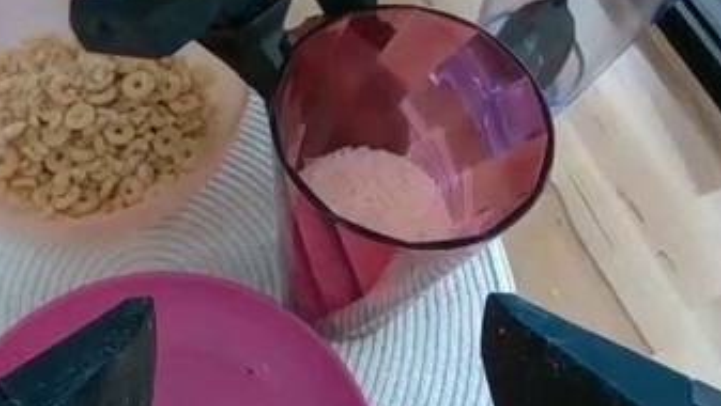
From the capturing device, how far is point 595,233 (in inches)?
15.86

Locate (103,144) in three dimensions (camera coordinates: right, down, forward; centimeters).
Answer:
(-13.1, -3.0, 34.4)

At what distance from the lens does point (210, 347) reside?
1.076ft

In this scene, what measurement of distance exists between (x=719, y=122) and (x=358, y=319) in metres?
0.282

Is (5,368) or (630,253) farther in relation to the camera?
(630,253)

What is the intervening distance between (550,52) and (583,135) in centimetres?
10.4

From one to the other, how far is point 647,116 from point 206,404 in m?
0.312

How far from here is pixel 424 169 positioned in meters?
0.307

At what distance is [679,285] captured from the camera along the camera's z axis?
397mm

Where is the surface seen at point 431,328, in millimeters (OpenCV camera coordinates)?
(35, 64, 359)

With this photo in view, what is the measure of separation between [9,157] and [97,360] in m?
0.297

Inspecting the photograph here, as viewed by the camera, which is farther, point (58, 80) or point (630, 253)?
point (630, 253)

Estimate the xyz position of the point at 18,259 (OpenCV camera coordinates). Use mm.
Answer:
(-176, 29, 338)

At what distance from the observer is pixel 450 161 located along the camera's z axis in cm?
29.4

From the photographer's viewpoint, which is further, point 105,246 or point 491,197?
point 105,246

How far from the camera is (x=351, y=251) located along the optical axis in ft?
0.715

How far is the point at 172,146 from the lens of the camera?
35.1cm

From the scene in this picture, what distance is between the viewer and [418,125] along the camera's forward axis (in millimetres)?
290

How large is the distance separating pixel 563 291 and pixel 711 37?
0.205m

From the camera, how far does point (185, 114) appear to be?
357mm

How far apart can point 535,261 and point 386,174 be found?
126mm

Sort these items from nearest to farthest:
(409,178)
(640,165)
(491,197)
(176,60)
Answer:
(491,197) < (409,178) < (176,60) < (640,165)

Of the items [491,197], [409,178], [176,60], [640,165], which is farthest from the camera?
[640,165]
